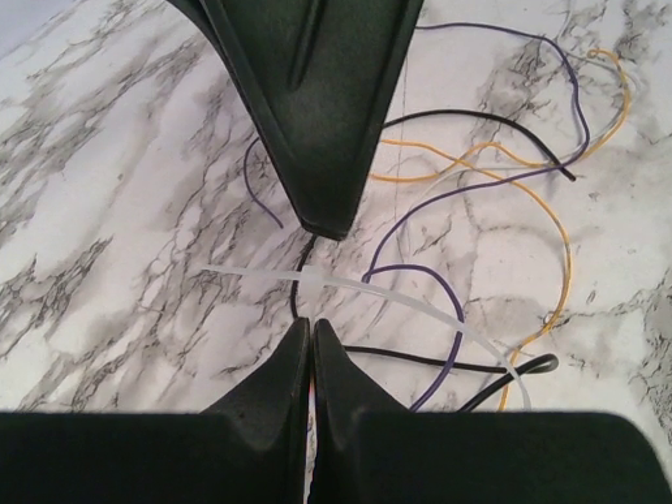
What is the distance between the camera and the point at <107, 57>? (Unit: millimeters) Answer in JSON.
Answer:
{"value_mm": 460}
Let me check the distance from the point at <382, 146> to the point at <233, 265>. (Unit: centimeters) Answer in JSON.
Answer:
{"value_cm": 11.5}
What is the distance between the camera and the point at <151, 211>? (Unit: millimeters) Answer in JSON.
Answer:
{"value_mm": 330}
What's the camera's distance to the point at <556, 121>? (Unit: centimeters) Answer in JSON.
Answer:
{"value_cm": 29.1}
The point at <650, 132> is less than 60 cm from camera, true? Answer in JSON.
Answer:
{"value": true}
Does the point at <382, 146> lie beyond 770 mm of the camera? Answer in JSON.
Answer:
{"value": false}
